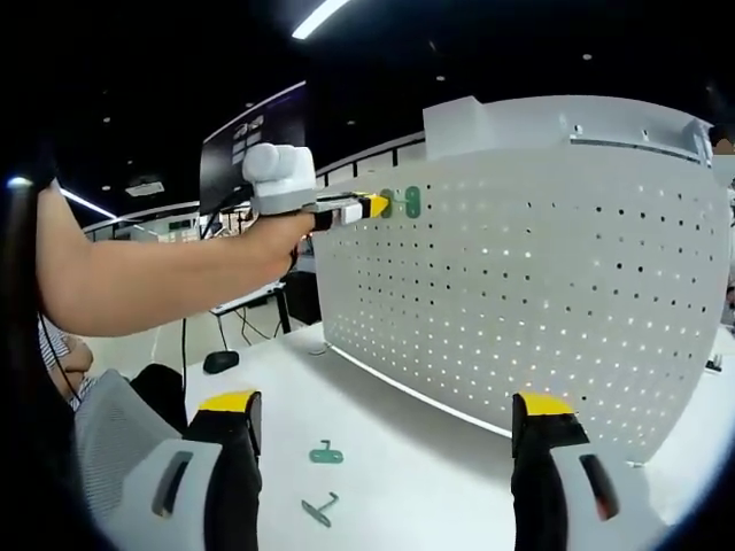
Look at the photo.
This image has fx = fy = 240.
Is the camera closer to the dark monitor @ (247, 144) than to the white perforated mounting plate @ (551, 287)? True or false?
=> False.
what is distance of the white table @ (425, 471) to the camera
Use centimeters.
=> 23.3 cm.
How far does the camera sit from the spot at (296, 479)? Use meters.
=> 0.218 m.
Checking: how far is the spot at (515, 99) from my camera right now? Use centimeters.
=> 190.1 cm.
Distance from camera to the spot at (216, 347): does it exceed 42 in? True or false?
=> True.
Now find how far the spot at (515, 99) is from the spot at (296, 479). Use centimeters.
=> 333.5 cm.
